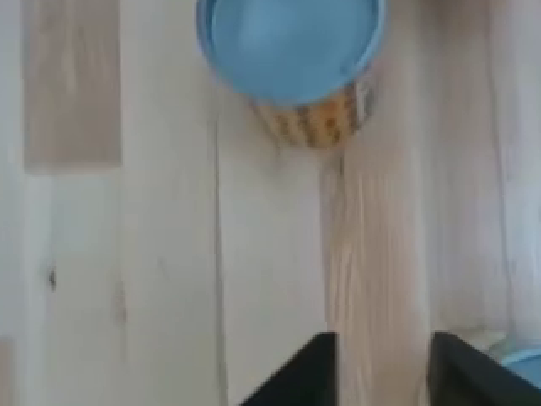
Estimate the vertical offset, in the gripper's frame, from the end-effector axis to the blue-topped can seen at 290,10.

72 millimetres up

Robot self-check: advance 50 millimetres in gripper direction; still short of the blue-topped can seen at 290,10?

yes

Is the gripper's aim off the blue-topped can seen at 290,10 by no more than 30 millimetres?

no

